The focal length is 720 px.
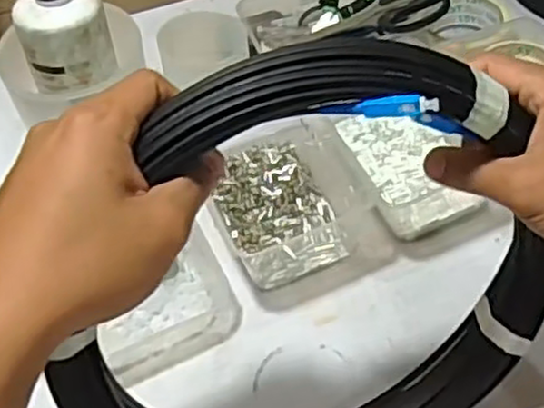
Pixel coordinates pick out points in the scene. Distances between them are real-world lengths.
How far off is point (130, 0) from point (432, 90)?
2.232 feet

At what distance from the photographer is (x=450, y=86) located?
329mm

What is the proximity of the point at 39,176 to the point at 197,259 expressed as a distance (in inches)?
12.03

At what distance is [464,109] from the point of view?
33.5 cm

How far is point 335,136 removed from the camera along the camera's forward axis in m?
0.66

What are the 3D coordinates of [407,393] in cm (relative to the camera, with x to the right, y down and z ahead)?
(8.8, 11.9, 47.4)

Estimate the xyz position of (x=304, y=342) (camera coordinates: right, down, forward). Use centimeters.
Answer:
(2.6, 9.9, 54.4)

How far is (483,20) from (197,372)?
45.9 centimetres

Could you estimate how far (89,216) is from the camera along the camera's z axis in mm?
282

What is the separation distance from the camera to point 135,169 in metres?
0.31

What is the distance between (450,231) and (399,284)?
0.07 meters

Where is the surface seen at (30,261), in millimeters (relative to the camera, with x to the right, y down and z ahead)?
(-86, 19, 273)

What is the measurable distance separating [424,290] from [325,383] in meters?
0.11

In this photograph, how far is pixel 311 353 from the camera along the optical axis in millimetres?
536

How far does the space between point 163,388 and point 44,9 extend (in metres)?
0.31

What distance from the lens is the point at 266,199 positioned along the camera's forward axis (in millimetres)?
617

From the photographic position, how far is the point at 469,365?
1.532 feet

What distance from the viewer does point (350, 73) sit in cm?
31.7
